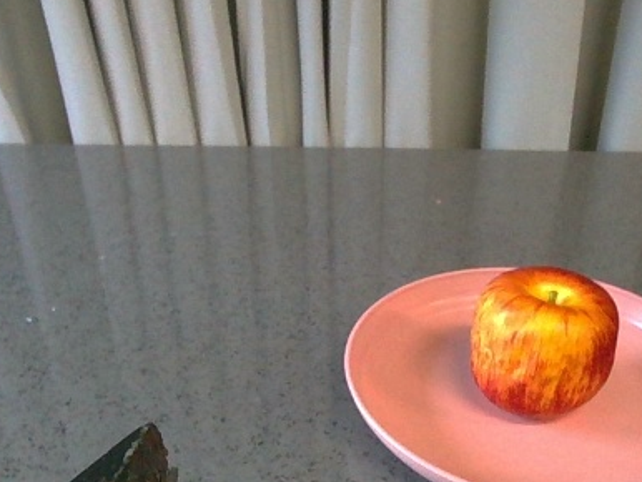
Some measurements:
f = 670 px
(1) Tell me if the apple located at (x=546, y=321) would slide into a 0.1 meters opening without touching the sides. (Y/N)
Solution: Y.
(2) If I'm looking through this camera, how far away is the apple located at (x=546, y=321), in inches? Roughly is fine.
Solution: 12
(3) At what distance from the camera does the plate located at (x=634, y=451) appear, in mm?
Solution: 307
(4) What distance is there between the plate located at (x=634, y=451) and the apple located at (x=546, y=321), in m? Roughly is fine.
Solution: 0.08
